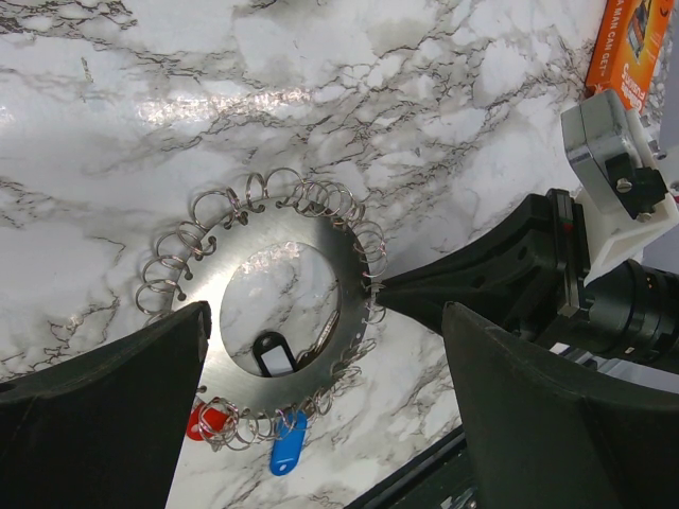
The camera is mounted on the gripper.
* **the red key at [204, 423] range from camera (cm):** 24.2
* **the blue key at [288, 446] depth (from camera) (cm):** 28.4
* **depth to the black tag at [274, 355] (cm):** 26.5
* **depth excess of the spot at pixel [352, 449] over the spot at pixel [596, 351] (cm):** 9.4
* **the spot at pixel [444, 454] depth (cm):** 41.4
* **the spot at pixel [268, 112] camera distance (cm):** 23.4
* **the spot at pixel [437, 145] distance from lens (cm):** 32.0
